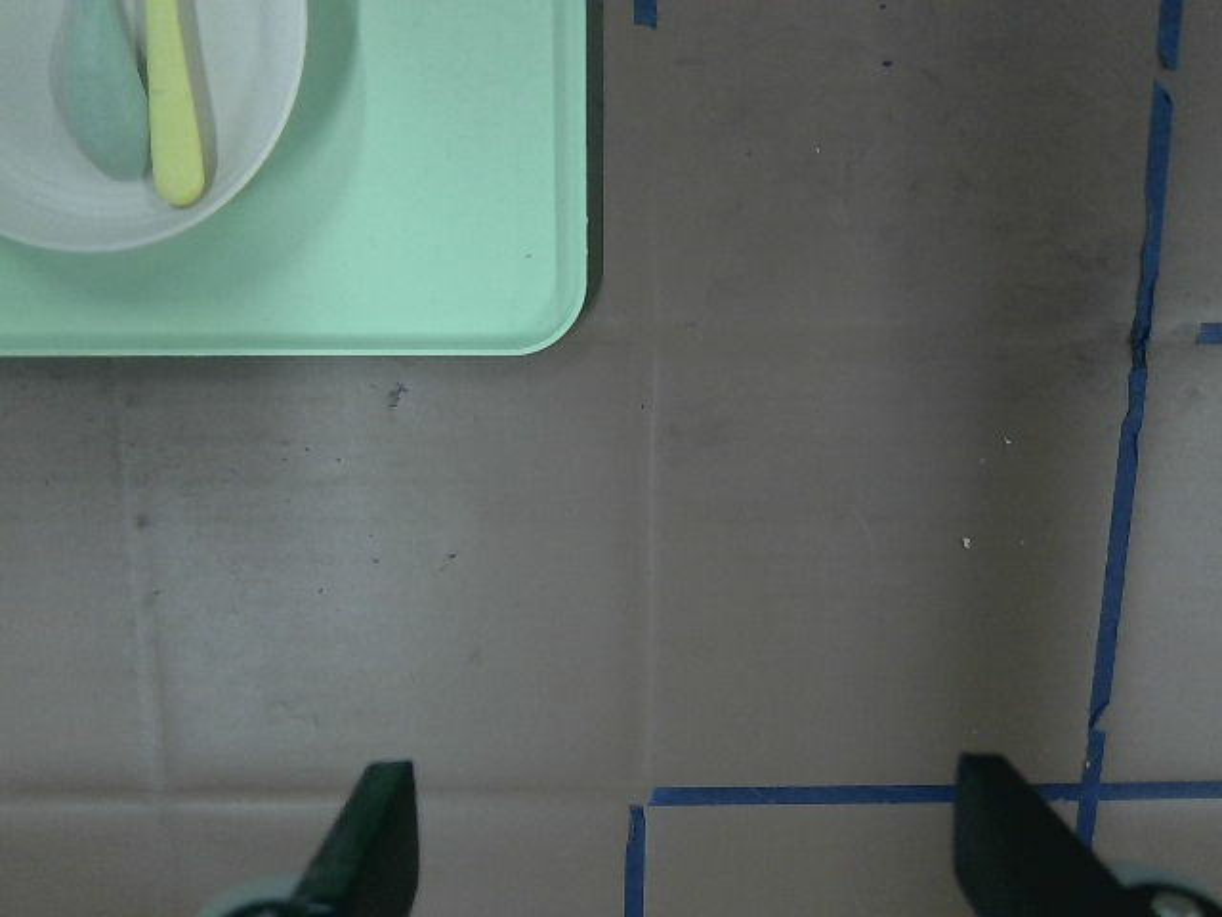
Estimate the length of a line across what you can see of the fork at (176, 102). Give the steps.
Actual size: about 2.1 cm
Edge pixels: (147, 104), (197, 102)
Apparent size = sqrt((197 - 147)^2 + (104 - 102)^2) = 50 px
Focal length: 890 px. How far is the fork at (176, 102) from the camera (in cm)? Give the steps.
Distance from the camera = focal length * actual size / apparent size = 890 * 2.1 / 50 = 37.4 cm
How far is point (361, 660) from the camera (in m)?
0.44
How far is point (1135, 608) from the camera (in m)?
0.45
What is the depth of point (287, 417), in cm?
42.2
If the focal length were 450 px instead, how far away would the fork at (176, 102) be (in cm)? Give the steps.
Distance from the camera = focal length * actual size / apparent size = 450 * 2.1 / 50 = 18.9 cm
